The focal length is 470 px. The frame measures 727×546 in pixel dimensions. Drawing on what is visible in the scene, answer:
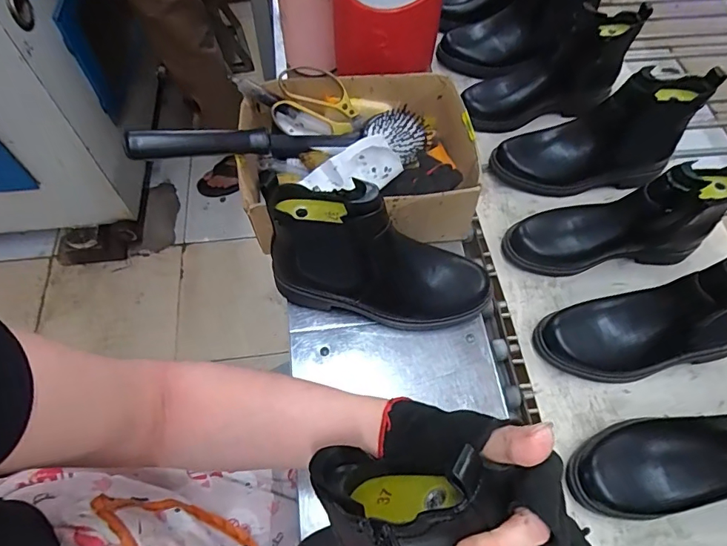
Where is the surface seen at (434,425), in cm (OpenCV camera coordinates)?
(4.3, 9.2, 28.3)

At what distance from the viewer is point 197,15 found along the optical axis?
1.162 m

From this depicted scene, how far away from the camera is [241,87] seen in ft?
1.859

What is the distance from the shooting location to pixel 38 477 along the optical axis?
388 millimetres

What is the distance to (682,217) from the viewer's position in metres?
0.530

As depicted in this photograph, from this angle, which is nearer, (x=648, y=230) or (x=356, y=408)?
(x=356, y=408)

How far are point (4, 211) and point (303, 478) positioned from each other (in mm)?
1177

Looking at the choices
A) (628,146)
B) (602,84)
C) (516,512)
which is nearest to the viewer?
(516,512)

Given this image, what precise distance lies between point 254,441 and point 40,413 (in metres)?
0.129

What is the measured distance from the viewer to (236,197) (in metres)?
1.531

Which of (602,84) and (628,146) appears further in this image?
(602,84)

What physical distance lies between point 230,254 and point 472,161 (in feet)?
3.444

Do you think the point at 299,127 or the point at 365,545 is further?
the point at 299,127

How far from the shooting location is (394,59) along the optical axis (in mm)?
631

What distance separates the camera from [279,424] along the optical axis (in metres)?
0.320

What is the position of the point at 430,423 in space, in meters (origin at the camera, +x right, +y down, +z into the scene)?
(0.041, 0.092, 0.286)

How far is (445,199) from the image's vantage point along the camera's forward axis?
1.712ft

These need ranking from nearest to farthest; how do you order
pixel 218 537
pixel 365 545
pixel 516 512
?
pixel 516 512, pixel 365 545, pixel 218 537

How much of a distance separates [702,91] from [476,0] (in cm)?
41.1

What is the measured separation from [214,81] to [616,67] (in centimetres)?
111.0

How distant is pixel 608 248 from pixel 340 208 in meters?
0.345

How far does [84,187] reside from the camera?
1.246m

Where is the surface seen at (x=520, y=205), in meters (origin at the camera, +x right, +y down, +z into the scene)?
(0.226, -0.098, 0.671)
